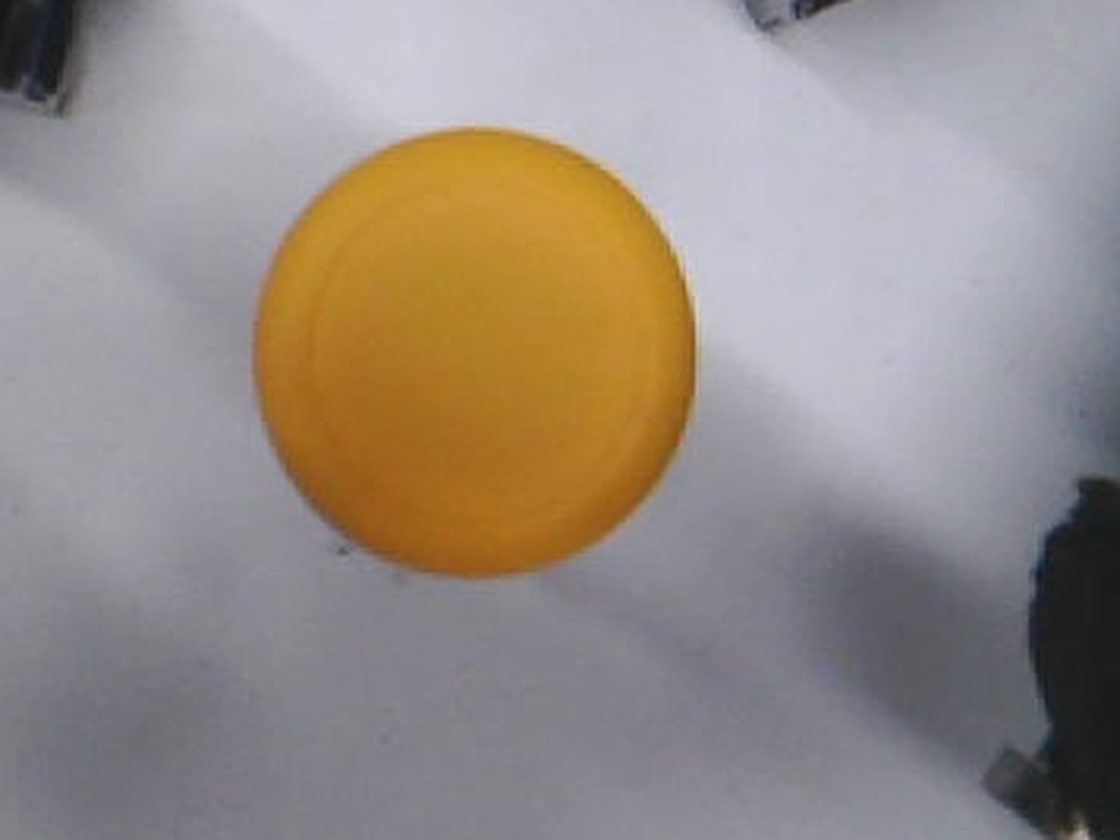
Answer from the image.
The yellow button at 476,328 sits 13 cm from the camera.
The true width of the yellow button at 476,328 is 4 cm.
